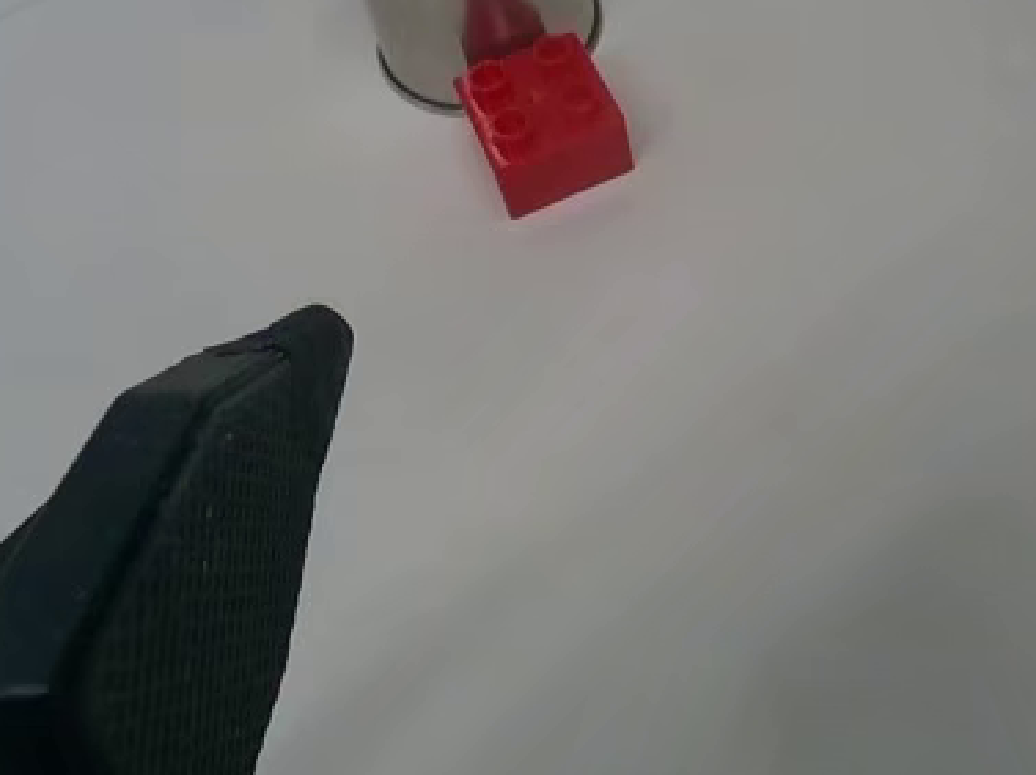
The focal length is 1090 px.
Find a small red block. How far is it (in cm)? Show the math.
Position in the image: (550, 127)
Edges: (518, 53), (576, 189)
Size in pixels = √((576 - 518)² + (189 - 53)²) = 148 px
Real size ≈ 3.6 cm
Depth = focal length × real size / size in pixels = 1090 × 3.6 / 148 = 26.5 cm
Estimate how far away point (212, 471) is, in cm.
7.2
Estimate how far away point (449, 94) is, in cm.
27.9
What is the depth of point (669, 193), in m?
0.267
